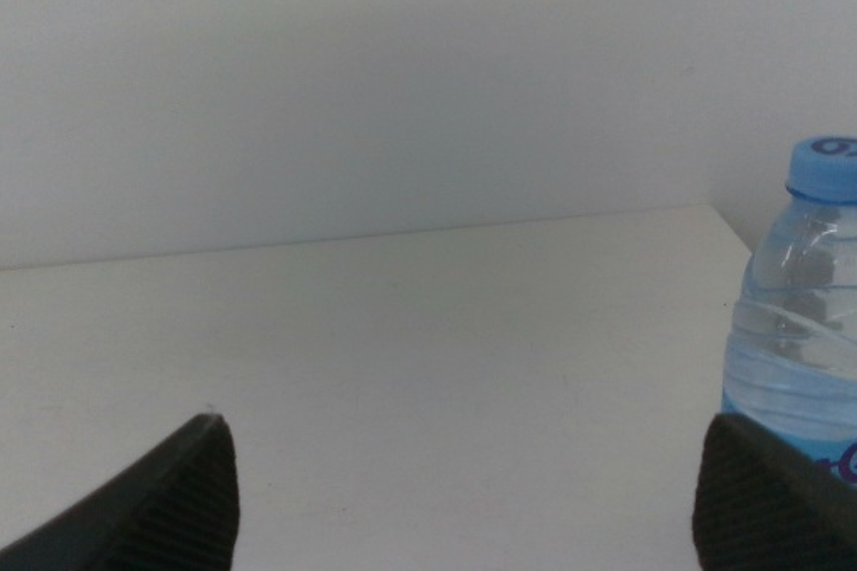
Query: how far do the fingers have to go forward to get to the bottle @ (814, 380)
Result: approximately 14.1 centimeters
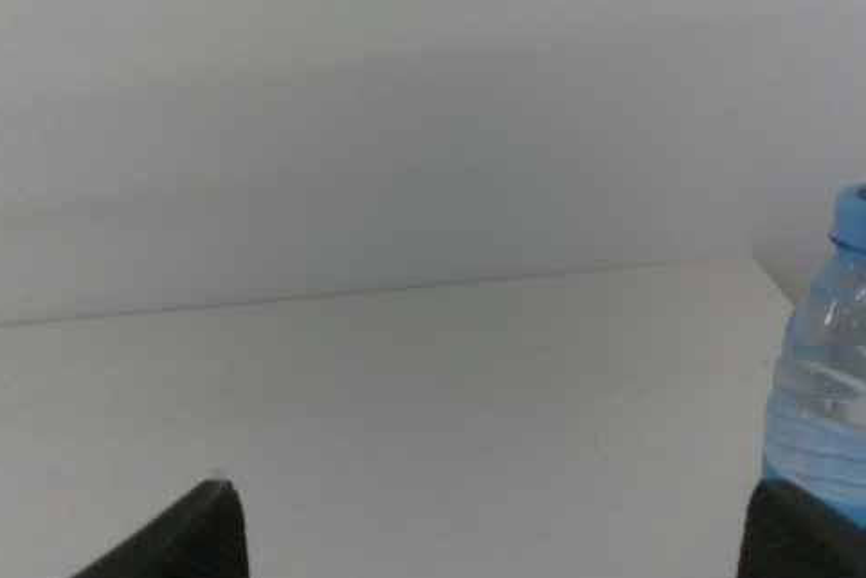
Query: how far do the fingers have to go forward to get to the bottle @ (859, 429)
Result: approximately 14.3 centimeters
